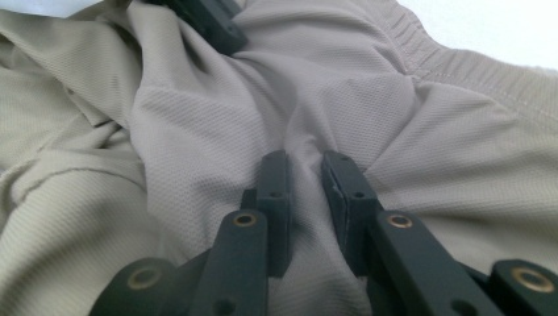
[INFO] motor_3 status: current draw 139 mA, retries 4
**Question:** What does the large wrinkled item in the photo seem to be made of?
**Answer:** Textured woven or knit fabric

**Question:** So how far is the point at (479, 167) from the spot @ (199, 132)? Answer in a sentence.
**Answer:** distance from the point at (479, 167) to the spot @ (199, 132) is roughly 11.1 cm

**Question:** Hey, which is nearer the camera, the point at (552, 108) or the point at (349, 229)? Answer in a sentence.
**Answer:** In this photo, of the point at (552, 108) and the point at (349, 229), the one closer to the camera is the point at (349, 229).

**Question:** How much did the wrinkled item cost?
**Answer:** Can't tell from the photo

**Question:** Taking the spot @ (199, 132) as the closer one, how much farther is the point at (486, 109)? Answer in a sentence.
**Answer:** Taking the spot @ (199, 132) as the reference, the point at (486, 109) is farther away by 2.7 cm.

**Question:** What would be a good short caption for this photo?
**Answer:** Black gripper fingers at a crumpled beige-grey cloth

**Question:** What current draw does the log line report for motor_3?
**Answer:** 139 mA

